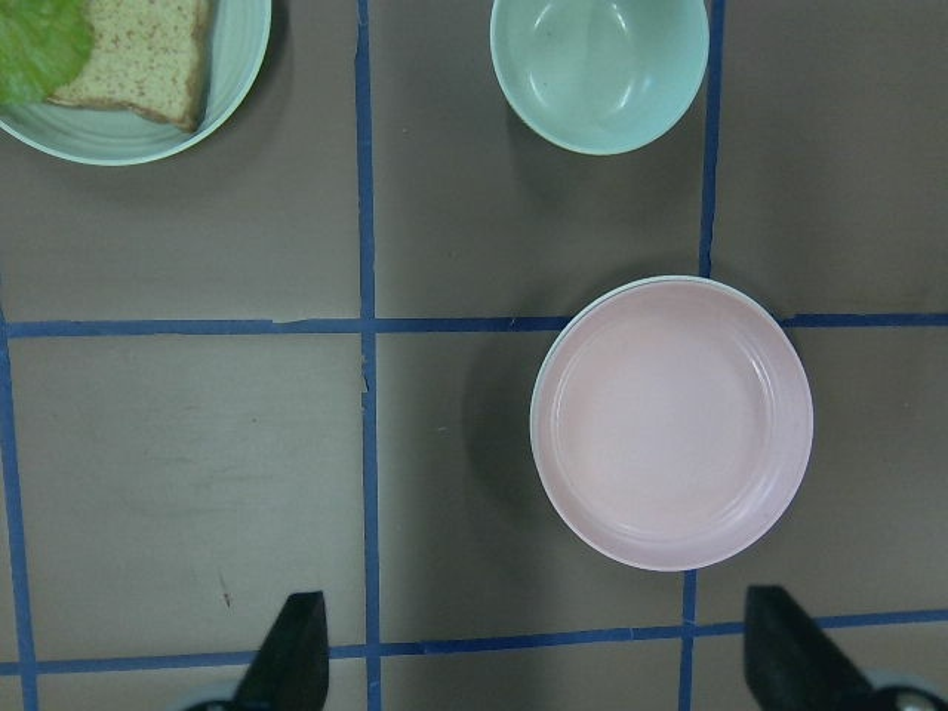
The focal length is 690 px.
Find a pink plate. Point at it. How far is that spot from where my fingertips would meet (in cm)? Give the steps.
Where the fingertips would meet: pixel (531, 603), depth ≈ 16.0 cm
Pink plate: pixel (673, 406), depth ≈ 50.3 cm
Forward = object depth - fingertip depth = 50.3 - 16.0 = 34.3 cm
Right of the fingertips ≈ 12.9 cm
Down from the fingertips ≈ -2.0 cm
Total distance = √(forward² + right² + down²) = √(34.3² + 12.9² + (-2.0)²) = 36.7 cm
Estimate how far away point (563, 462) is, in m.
0.498
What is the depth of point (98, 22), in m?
0.418
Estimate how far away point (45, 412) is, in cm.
46.4
